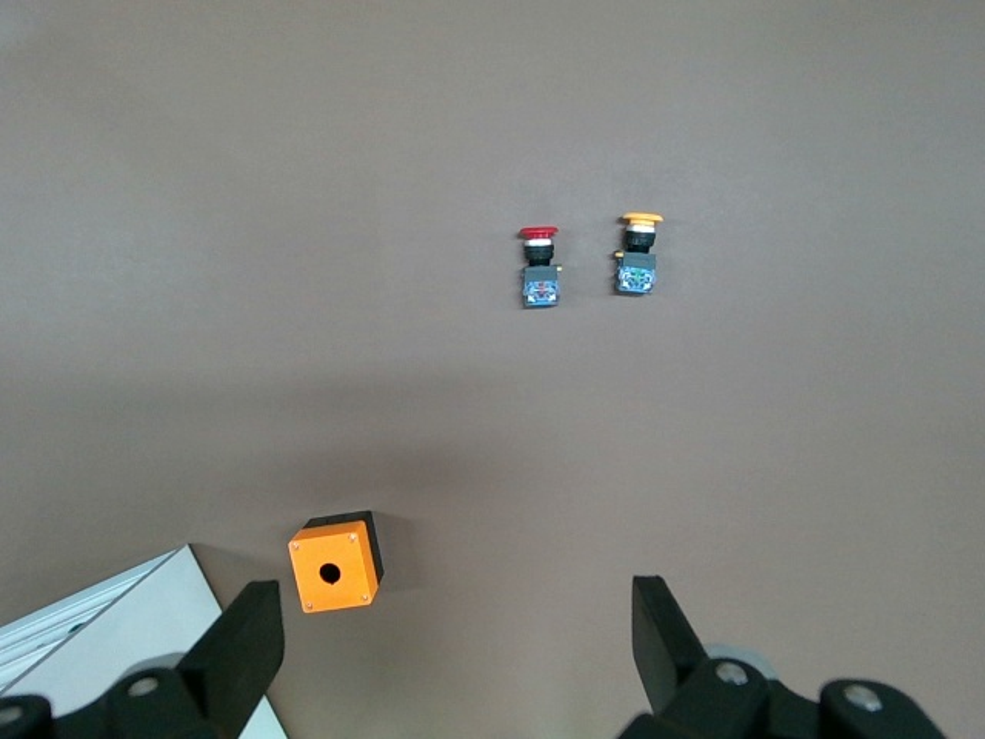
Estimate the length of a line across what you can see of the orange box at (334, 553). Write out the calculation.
True size ≈ 9.3 cm
Endpoints: (327, 517), (345, 607)
Size in the image = √((345 − 327)² + (607 − 517)²) = 92 px
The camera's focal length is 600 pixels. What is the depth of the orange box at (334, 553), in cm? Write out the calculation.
Depth = focal length × true size / size in the image = 600 × 9.3 / 92 = 60.7 cm
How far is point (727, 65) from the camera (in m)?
0.574
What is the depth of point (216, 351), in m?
0.628
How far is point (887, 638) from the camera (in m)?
0.649
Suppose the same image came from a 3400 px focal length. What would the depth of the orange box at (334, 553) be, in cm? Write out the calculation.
Depth = focal length × true size / size in the image = 3400 × 9.3 / 92 = 343.7 cm
